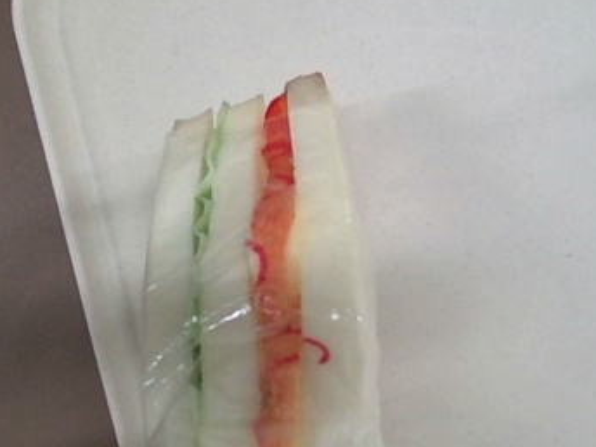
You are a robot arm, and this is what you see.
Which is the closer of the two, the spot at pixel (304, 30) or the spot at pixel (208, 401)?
the spot at pixel (208, 401)
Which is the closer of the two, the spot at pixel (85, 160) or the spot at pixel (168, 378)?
the spot at pixel (168, 378)
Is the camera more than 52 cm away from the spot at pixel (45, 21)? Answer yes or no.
No.
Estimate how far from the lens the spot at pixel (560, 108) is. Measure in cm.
That's 22.2 cm.
